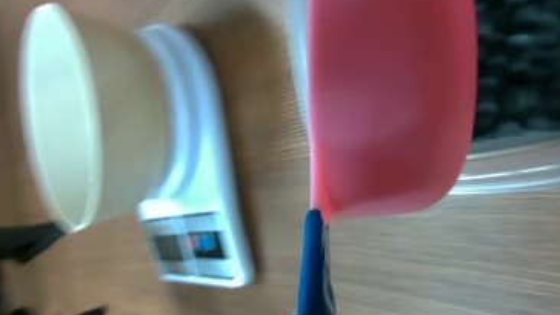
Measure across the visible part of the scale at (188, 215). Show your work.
Real size: about 21.6 cm
Edge pixels: (154, 25), (204, 284)
Apparent size = sqrt((204 - 154)^2 + (284 - 25)^2) = 264 px
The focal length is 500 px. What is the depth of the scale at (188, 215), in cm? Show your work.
Depth = focal length * real size / apparent size = 500 * 21.6 / 264 = 40.9 cm
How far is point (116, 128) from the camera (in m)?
0.326
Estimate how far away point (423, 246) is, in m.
0.269
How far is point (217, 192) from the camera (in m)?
0.375
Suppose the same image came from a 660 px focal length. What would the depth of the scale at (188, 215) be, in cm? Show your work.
Depth = focal length * real size / apparent size = 660 * 21.6 / 264 = 54.0 cm
